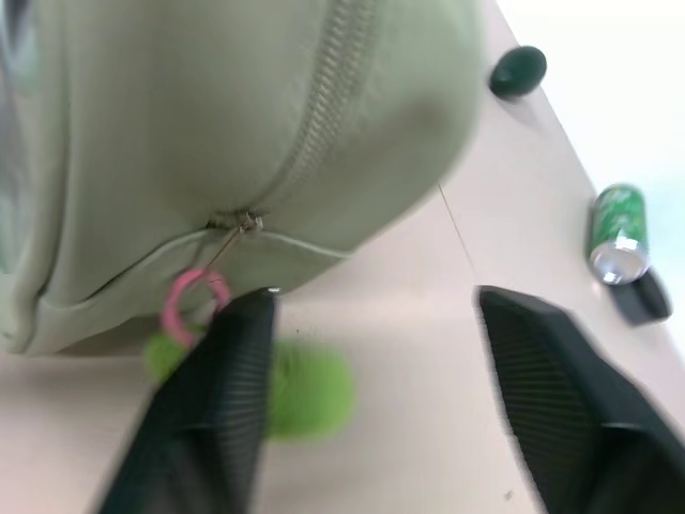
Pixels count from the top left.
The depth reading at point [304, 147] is 8.5 cm.
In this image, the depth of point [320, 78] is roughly 7.8 cm.
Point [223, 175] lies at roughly 8.6 cm from the camera.
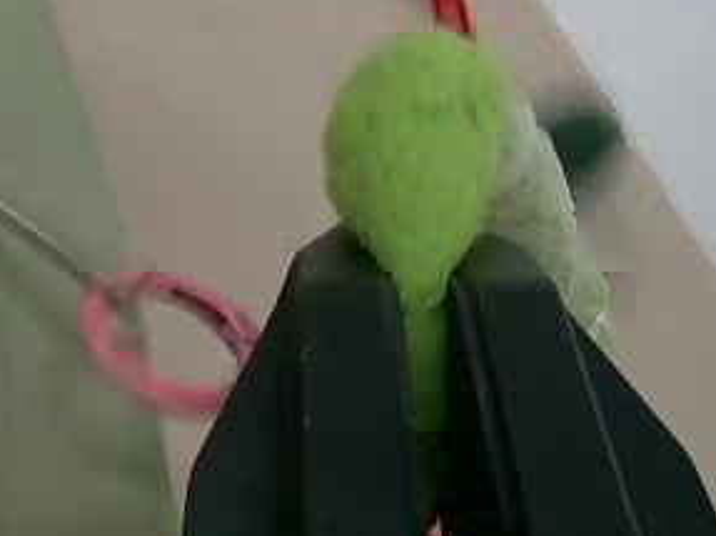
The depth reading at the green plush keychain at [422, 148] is 8.4 cm.
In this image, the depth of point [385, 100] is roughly 8.5 cm.
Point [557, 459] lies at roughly 6.7 cm from the camera.
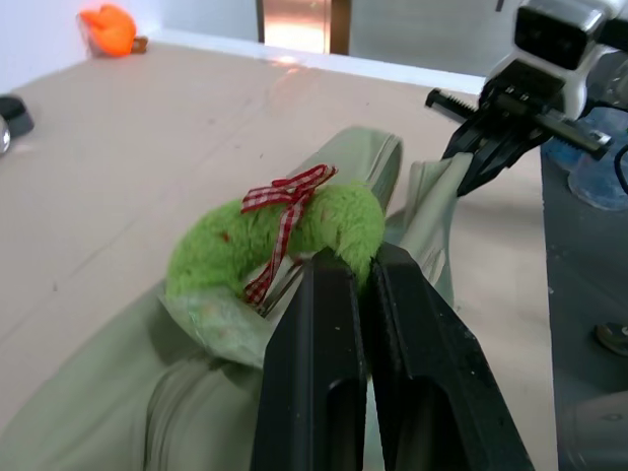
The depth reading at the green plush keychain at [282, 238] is 10.5 cm.
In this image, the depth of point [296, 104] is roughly 59.4 cm.
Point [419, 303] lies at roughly 6.9 cm from the camera.
